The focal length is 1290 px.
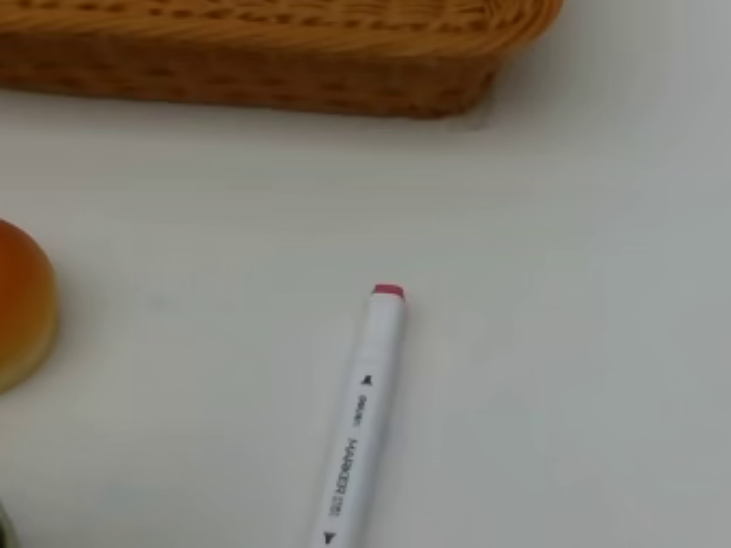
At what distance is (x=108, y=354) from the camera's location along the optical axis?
18.88 inches

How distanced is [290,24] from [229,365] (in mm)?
132

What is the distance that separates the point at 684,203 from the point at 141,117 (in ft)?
0.763

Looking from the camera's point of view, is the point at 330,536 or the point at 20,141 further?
the point at 20,141

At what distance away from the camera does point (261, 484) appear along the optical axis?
1.444 feet

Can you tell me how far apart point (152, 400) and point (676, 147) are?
0.238 metres

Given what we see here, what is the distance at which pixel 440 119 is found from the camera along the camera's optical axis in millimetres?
555

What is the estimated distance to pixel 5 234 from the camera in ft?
1.511

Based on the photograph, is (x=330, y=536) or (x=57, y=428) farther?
(x=57, y=428)

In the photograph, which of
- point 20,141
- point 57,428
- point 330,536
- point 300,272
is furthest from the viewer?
point 20,141

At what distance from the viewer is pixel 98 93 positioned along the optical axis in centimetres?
56.4

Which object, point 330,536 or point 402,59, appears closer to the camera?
point 330,536

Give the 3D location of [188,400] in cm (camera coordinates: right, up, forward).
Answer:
(-6.3, -4.5, 46.4)

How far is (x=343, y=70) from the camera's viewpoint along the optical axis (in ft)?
1.708

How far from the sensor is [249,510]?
0.434m

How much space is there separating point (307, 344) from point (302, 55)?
0.112 m

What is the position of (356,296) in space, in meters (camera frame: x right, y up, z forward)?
(-0.003, -0.009, 0.492)

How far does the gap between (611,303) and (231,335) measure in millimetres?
142

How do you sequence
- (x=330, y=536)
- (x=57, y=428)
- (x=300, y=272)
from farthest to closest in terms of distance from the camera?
(x=300, y=272), (x=57, y=428), (x=330, y=536)

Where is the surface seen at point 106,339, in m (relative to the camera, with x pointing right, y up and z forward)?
(-0.095, -0.024, 0.484)

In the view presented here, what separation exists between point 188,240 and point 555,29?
0.200 metres

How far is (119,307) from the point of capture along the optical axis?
1.620ft

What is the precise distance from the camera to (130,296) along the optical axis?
497mm
